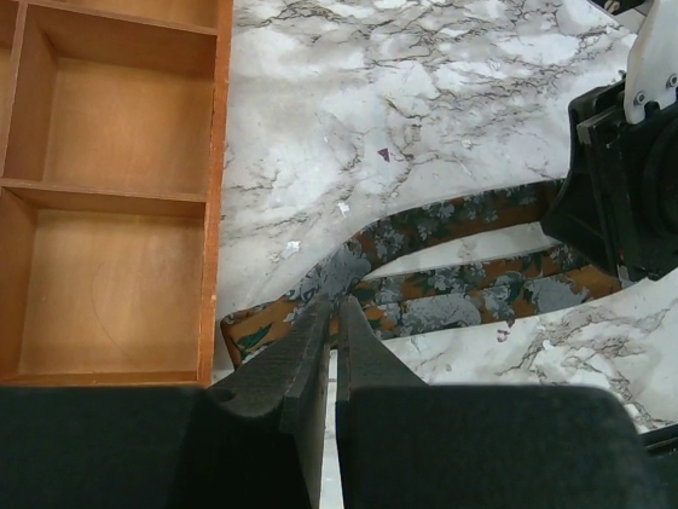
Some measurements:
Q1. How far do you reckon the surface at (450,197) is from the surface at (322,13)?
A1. Roughly 14.5 cm.

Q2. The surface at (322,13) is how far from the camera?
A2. Roughly 30.3 cm.

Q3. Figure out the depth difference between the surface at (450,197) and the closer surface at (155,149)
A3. Roughly 4.9 cm.

